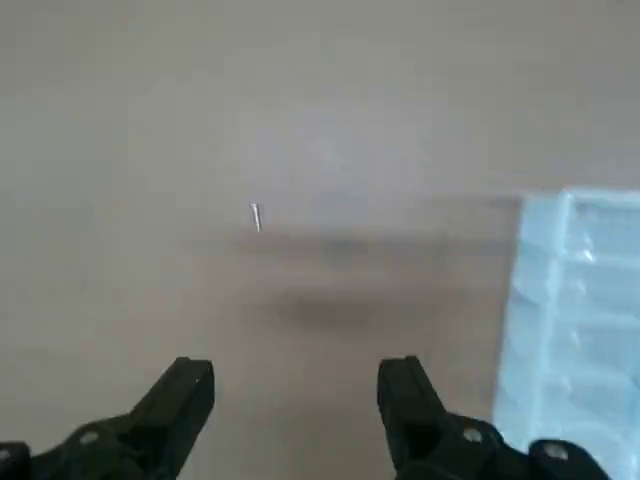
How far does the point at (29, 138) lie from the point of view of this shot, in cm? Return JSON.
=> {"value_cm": 44.0}
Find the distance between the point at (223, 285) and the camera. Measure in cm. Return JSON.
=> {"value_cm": 46.0}
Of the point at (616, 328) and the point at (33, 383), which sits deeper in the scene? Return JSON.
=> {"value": "point at (33, 383)"}
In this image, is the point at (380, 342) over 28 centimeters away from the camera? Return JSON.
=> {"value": true}
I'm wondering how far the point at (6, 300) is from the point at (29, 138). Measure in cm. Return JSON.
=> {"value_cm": 19.8}
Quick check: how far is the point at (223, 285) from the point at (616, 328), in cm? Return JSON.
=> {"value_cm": 42.3}
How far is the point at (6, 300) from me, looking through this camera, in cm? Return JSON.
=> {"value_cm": 46.7}
